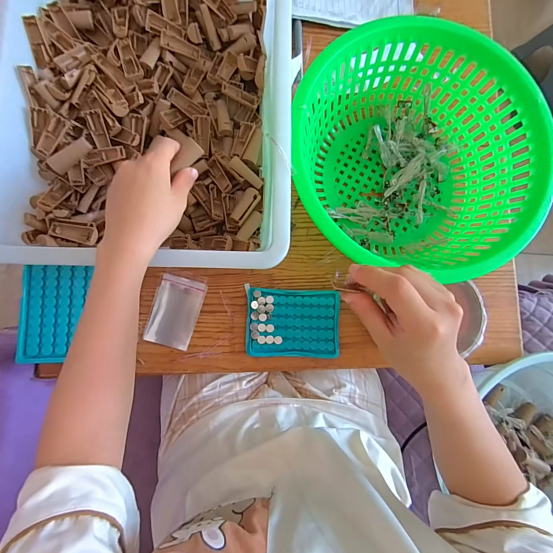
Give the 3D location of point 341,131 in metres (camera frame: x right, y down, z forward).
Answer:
(0.101, -0.226, 0.481)

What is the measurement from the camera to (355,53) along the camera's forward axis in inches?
15.55

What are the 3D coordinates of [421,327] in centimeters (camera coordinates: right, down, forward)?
(9.6, 3.4, 20.4)

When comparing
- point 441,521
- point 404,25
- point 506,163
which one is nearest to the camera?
point 441,521

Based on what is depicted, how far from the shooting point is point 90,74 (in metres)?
0.375

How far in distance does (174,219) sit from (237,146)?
0.172 metres

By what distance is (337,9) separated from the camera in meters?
0.504

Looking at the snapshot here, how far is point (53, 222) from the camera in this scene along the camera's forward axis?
368mm

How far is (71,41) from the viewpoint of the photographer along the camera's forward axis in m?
0.389

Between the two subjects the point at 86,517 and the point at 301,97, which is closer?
the point at 86,517

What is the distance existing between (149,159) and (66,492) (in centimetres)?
28.0

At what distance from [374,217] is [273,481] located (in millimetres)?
366

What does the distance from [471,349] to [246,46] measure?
1.663 feet

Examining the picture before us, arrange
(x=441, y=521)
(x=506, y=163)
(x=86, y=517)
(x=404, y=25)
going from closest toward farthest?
(x=86, y=517)
(x=441, y=521)
(x=404, y=25)
(x=506, y=163)

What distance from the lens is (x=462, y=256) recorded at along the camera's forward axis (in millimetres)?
391

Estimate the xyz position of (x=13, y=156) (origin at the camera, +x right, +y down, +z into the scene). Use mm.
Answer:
(-294, -134, 349)

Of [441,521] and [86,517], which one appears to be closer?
[86,517]

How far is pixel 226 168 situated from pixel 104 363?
0.894 feet

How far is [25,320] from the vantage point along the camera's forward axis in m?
0.374

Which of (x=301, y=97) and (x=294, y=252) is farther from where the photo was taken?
(x=294, y=252)

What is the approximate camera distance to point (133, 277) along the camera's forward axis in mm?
281

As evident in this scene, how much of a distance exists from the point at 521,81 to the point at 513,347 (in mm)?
364

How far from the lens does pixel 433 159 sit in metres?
0.456
